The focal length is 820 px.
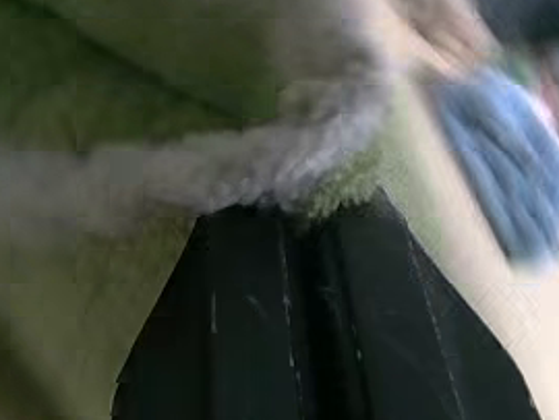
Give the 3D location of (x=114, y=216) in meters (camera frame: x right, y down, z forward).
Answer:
(-0.017, 0.001, 0.082)

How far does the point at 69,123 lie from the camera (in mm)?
93

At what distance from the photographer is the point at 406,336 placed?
0.222ft

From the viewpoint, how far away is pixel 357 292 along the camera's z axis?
0.069m

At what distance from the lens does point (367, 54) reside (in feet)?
0.247

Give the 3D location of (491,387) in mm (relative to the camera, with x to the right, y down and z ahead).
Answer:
(16, 14, 67)

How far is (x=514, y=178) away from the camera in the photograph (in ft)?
1.954

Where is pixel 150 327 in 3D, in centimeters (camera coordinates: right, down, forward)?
(-1.1, 1.0, 6.8)

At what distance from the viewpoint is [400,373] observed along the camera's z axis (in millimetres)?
65

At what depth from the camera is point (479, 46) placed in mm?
730

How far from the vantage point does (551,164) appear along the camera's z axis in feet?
2.144

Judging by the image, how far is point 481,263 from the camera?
19.99 inches
